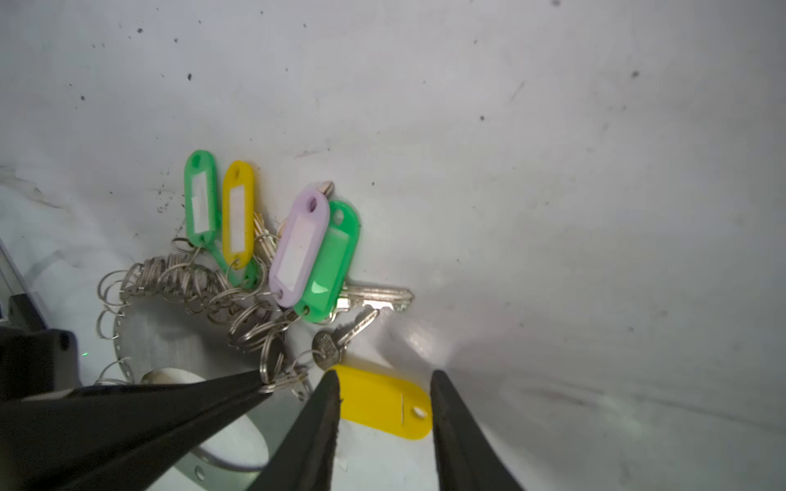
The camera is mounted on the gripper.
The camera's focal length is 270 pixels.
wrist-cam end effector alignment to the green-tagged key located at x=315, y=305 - Left: 2.7 cm / up: 1.0 cm.
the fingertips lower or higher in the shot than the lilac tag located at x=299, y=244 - Lower.
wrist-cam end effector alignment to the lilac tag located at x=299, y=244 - Left: 3.3 cm / up: 3.2 cm.
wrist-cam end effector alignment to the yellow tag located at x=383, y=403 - Right: 0.1 cm / down: 1.8 cm.
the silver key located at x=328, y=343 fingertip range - 3.5 cm.
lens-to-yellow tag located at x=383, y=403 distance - 10.8 cm.
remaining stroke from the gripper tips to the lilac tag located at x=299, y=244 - 3.9 cm.
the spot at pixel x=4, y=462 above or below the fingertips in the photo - Below.
